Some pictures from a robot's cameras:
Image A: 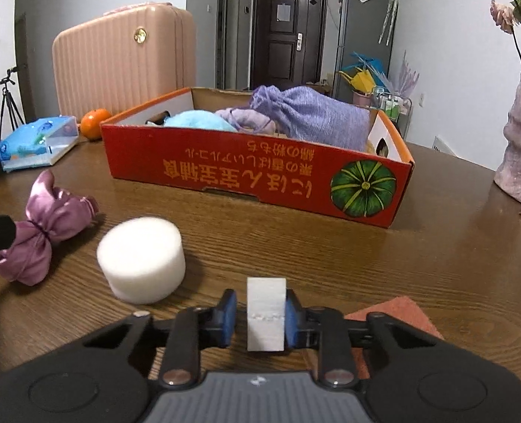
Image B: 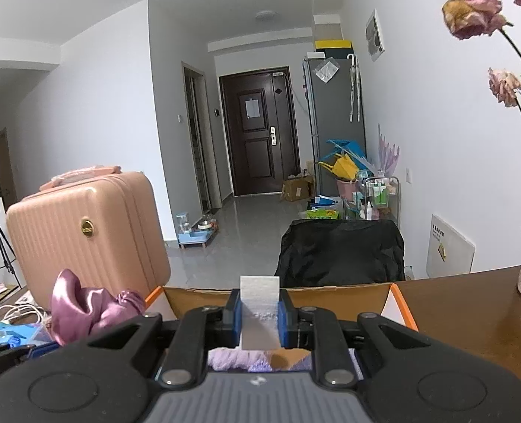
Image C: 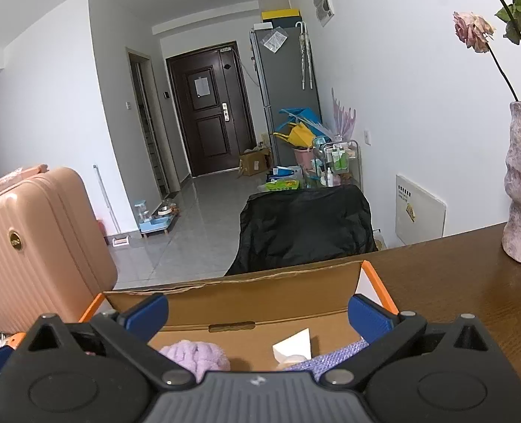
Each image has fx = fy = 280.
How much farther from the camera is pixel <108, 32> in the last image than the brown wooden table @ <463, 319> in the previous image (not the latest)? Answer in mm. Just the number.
1847

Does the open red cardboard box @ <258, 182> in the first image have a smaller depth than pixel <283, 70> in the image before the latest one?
yes

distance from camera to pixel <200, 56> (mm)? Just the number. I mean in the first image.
2672

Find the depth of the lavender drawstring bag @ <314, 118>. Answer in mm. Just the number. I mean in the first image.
240

